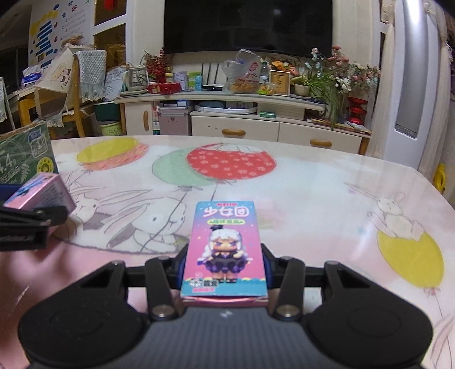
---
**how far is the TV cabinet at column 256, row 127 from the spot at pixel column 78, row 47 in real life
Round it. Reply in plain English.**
Looks like 145 cm.

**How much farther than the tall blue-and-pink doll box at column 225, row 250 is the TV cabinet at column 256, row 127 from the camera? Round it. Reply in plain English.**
That's about 105 cm.

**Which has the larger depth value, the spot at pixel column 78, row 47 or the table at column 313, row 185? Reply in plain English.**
The spot at pixel column 78, row 47 is further.

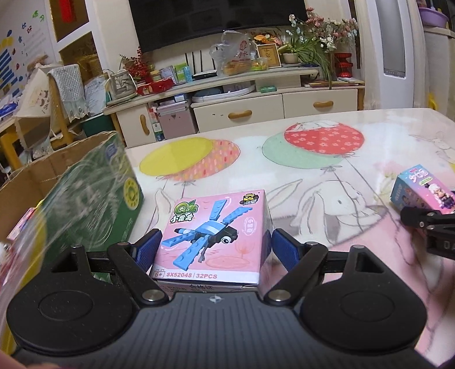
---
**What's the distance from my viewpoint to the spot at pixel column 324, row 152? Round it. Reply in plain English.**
Its depth is about 29 cm.

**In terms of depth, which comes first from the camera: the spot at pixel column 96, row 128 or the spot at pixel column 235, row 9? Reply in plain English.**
The spot at pixel column 235, row 9 is the nearer one.

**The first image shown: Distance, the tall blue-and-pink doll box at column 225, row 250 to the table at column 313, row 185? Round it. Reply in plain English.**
20 cm

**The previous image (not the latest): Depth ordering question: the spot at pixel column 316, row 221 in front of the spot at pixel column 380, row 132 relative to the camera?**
yes

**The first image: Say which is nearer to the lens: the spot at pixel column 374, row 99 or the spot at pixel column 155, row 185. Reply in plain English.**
The spot at pixel column 155, row 185 is nearer the lens.

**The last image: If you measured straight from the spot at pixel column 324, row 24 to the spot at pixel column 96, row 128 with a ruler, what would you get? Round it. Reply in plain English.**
It comes to 172 cm.

